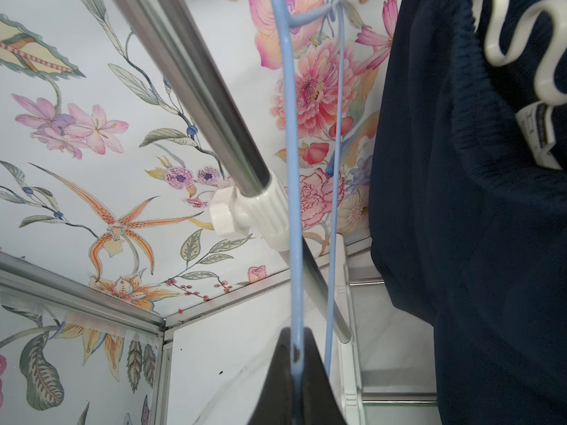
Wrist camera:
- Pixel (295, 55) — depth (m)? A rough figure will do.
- About 0.27 m.
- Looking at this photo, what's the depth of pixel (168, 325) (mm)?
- About 596 mm.
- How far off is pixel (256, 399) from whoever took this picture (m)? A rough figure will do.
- About 0.43 m.
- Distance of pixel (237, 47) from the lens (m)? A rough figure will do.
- About 0.25 m.
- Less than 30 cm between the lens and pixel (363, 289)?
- No.
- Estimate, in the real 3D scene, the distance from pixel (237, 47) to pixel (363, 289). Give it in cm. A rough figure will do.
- About 43 cm.
